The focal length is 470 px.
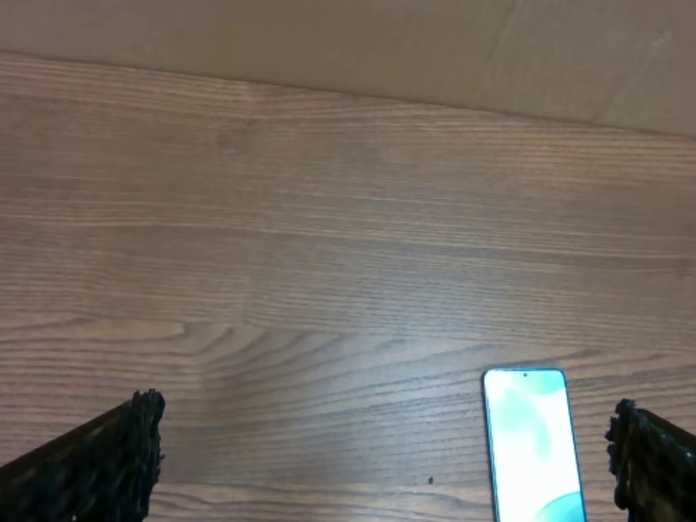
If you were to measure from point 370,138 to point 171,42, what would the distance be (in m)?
0.21

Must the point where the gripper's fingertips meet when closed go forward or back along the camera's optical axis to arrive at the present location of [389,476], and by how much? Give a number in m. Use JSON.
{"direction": "forward", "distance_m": 0.282}

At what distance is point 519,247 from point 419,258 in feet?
0.34

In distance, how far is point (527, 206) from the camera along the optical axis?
1.532ft

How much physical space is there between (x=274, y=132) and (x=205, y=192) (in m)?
0.09

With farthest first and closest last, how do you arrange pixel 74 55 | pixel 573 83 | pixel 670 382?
pixel 74 55 > pixel 573 83 > pixel 670 382

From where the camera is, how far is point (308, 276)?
43.0 cm

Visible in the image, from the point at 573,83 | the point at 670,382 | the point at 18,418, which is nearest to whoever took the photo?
the point at 18,418

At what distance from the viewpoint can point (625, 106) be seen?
0.48 metres

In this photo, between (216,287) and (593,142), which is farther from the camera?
(593,142)

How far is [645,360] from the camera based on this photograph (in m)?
0.42

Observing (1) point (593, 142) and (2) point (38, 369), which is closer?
(2) point (38, 369)

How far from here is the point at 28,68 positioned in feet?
1.60

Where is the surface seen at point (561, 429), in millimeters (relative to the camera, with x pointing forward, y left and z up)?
(386, -183, -145)

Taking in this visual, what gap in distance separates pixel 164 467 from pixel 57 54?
15.96 inches

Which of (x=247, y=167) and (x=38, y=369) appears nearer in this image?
(x=38, y=369)

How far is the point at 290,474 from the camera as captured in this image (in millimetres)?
374

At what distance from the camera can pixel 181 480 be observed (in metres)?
0.37

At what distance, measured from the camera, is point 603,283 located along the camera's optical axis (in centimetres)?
44.3

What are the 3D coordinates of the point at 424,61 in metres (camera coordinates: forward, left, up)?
(0.452, -0.074, 0.194)

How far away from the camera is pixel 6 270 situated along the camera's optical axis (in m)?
0.42

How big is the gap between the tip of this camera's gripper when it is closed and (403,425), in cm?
31.5

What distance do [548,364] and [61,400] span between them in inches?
15.94

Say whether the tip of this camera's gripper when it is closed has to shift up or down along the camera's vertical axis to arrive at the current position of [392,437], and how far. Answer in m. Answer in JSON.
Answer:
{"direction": "down", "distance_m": 0.112}

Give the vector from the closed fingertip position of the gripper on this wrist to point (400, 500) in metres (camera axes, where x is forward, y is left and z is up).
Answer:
(0.276, -0.034, -0.157)

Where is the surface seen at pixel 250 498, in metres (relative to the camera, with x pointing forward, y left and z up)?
(0.367, 0.074, -0.181)

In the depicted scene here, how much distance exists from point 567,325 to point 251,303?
0.29 metres
